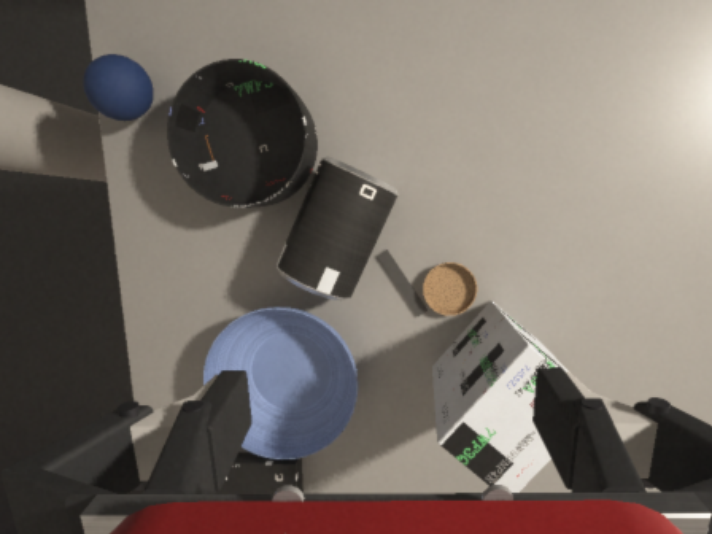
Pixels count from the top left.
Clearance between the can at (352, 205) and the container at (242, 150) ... 1cm
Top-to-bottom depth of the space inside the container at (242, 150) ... 5cm
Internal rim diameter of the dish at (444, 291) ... 5cm
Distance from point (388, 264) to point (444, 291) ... 6cm
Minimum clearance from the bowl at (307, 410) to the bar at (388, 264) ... 7cm
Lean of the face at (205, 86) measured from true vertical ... 2°
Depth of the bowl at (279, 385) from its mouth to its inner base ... 4cm
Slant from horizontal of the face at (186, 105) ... 89°
